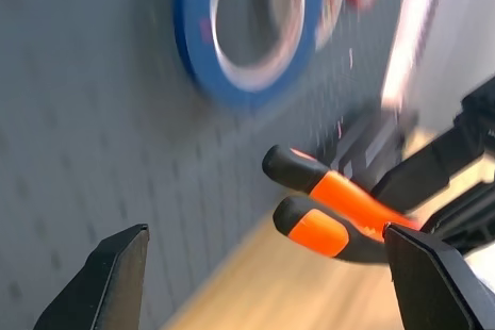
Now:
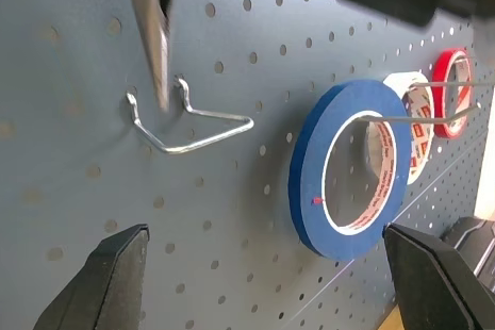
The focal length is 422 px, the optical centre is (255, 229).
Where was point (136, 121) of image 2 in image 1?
out of view
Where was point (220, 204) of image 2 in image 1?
[93, 20]
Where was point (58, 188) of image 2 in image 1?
out of view
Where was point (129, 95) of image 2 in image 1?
out of view
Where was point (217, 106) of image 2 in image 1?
out of view
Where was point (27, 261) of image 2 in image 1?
out of view
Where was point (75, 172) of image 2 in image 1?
out of view
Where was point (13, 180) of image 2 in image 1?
out of view
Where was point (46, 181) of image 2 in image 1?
out of view
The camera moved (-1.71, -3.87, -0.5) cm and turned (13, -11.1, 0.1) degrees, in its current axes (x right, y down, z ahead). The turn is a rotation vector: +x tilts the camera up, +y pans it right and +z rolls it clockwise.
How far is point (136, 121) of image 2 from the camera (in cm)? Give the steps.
Same point in image 1: out of view, so can't triangulate
Estimated depth ≈ 18.5 cm
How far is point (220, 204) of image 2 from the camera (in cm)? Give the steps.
Same point in image 1: (93, 20)
Lens distortion: small
With the camera's turn undone = (93, 20) rotated by (-13, 11.1, -0.1) degrees = (190, 136)
Parallax in y = 136 − 204 = -68 px
Pixels from centre = 136 − 229 = -93 px
Depth = (focal length × move down − pixels from centre × move ahead) / parallax = (422 × (-3.87) − (-93) × (-0.5)) / (-68) = (-1633.14 − 46.5) / (-68) = -1679.64 / (-68) = 24.7 cm
